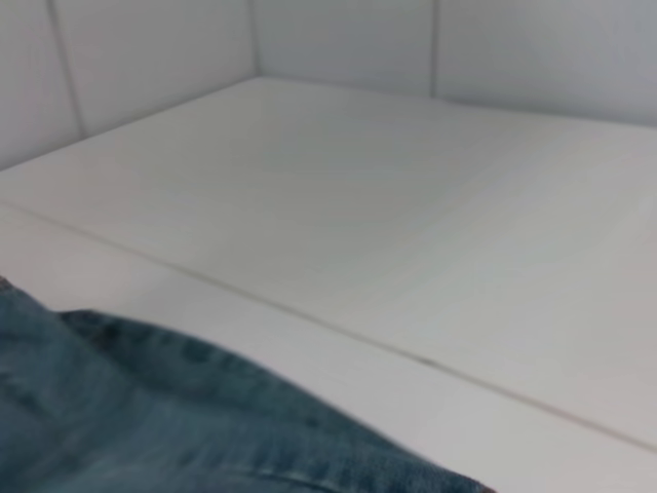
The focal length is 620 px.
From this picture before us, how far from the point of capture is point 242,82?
1189 mm

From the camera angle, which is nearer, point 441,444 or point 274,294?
point 441,444

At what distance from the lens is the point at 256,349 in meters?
0.478

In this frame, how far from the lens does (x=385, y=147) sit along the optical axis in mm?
844

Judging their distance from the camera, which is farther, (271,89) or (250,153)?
(271,89)

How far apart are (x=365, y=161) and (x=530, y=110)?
294 mm

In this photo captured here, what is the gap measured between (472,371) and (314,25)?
0.809 meters

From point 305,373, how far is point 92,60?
68.5 centimetres

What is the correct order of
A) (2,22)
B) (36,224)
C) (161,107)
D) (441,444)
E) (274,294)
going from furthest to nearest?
(161,107) → (2,22) → (36,224) → (274,294) → (441,444)

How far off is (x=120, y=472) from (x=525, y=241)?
40.3cm

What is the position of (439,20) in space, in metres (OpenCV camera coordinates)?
(0.159, -0.346, 0.948)

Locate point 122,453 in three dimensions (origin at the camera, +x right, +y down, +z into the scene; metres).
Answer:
(-0.130, 0.126, 0.385)

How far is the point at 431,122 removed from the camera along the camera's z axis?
0.917 metres

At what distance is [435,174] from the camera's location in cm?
75.0

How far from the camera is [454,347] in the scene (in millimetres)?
462

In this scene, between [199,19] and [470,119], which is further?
[199,19]

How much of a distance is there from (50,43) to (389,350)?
0.690 meters

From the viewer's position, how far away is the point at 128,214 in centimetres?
71.4

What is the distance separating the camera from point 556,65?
0.880 metres

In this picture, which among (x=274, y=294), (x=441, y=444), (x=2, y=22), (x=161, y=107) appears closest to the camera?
(x=441, y=444)

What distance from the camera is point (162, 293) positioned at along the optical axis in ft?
1.838

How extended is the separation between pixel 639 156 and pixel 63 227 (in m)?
0.670

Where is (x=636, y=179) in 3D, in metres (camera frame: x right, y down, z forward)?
(0.335, -0.077, 0.696)
